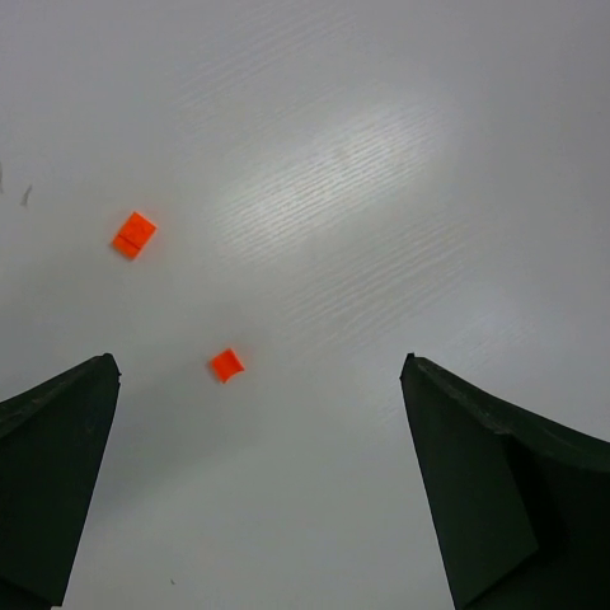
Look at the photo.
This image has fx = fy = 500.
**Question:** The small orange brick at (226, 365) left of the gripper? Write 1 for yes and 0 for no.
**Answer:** 1

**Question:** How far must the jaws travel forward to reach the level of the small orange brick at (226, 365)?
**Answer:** 93 mm forward.

